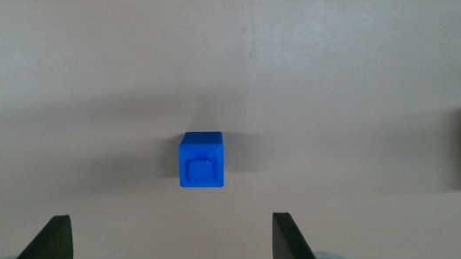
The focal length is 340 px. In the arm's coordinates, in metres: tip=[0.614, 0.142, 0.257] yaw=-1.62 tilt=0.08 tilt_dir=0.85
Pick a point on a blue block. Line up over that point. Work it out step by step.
Blue block: pixel (201, 149)
Where the gripper would land: (204, 121)
Gap right in the picture ≈ 0.001 m
Gap up in the picture ≈ -0.018 m
Picture right, in the arm's axes = (cos(yaw), sin(yaw)) = (cos(-1.62), sin(-1.62)) = (-0.049, -0.999)
Picture up, in the arm's axes = (-sin(yaw), cos(yaw)) = (0.999, -0.049)
Move = gap right × picture right + gap up × picture up = 0.001 × (-0.049, -0.999) + (-0.018) × (0.999, -0.049) = (-0.018, 0.000) m
Target = tip + move = (0.614, 0.142) + (-0.018, 0.000) = (0.596, 0.142) m
Distance to move = √((-0.018)² + 0.000²) = 0.018 m
Lined up before moving (within 0.02 m)? 0.018 < 0.02, so yes
